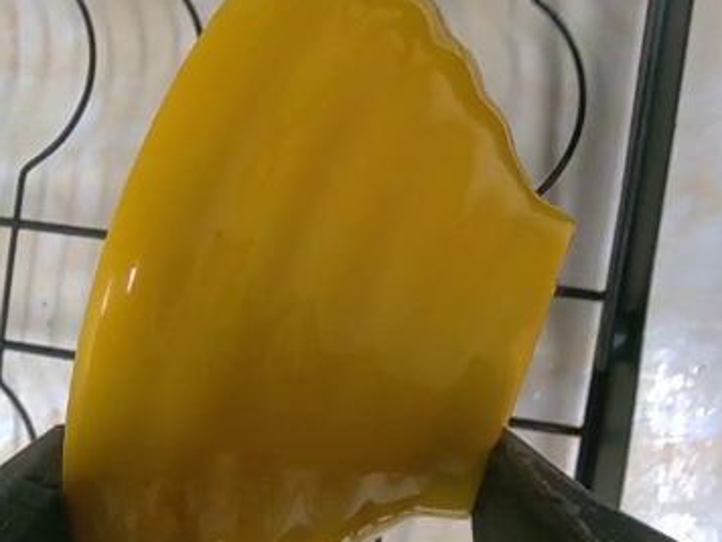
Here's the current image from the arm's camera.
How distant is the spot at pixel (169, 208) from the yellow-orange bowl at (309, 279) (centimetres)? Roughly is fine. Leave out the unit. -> 2
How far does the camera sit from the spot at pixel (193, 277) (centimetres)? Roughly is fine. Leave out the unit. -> 10
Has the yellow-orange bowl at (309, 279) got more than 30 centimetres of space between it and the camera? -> no
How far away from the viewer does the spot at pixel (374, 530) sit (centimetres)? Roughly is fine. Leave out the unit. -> 12
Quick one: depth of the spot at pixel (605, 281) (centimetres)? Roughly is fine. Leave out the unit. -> 23
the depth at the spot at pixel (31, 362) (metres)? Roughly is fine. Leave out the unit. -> 0.28
